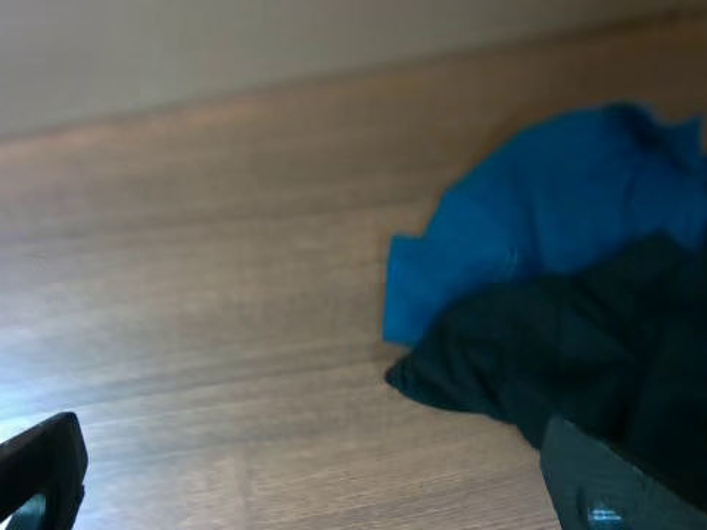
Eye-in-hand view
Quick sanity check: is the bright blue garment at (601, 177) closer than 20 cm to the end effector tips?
No
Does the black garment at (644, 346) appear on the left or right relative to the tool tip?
Pretty sure it's right.
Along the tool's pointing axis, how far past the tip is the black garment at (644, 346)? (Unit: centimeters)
Approximately 19.3 cm.
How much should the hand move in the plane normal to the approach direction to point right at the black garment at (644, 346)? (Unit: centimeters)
Go 21.2 cm to the right and 11.0 cm down.
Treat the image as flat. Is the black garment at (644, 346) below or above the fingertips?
In the image, the black garment at (644, 346) is above the fingertips.
